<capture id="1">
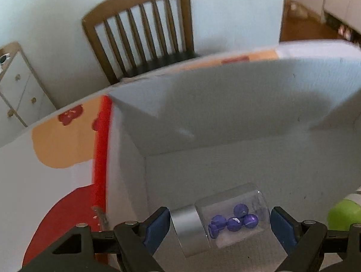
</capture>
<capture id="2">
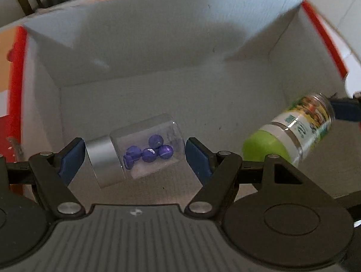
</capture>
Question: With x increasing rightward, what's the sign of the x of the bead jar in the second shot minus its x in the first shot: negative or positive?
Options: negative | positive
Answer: negative

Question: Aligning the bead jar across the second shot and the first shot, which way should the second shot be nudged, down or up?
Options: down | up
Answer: down

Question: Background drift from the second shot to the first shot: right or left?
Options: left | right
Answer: right

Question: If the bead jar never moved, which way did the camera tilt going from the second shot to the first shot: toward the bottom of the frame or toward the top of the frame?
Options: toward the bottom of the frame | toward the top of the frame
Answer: toward the top of the frame

